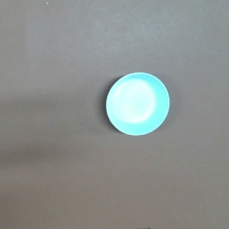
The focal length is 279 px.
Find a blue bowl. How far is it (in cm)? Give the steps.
Location: (138, 103)
Endpoints: (114, 126), (160, 81)
Size in pixels = √((160 − 114)² + (126 − 81)²) = 64 px
Actual size ≈ 12.5 cm
Depth = focal length × actual size ÷ size in pixels = 279 × 12.5 ÷ 64 = 54.5 cm
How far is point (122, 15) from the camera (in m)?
0.53
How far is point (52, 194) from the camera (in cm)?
62.4
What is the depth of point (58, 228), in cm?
64.7
